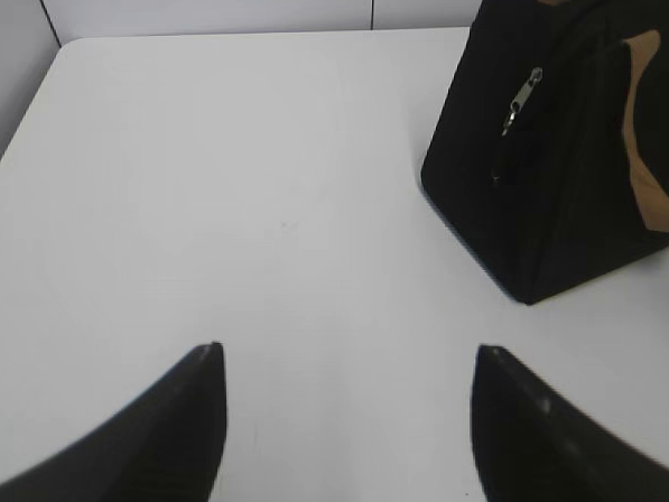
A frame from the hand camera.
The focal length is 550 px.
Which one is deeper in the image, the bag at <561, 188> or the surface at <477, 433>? The bag at <561, 188>
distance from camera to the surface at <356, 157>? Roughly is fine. 533 millimeters
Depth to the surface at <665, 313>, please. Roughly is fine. 409 millimeters
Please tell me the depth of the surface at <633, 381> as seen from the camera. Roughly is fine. 370 millimeters
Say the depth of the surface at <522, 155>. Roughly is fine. 353 millimeters
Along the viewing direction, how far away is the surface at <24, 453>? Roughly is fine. 337 millimeters
